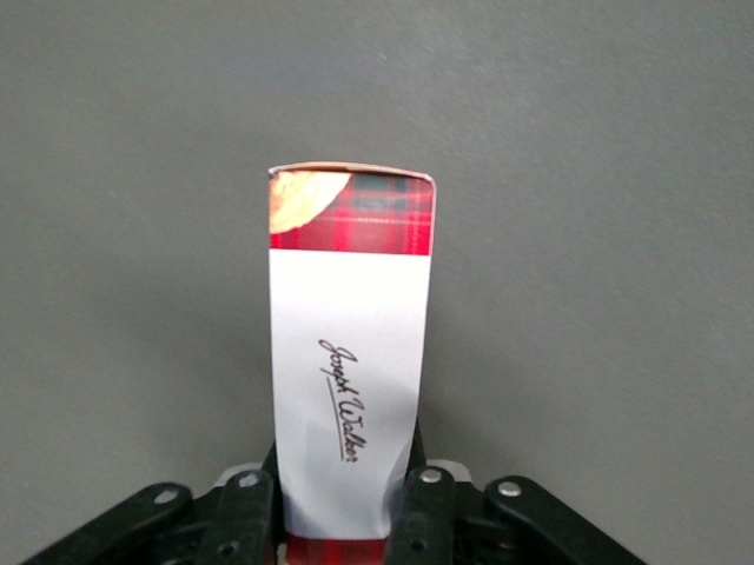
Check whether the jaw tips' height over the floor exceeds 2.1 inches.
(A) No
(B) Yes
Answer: A
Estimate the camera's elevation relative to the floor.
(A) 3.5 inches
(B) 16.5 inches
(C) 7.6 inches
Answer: C
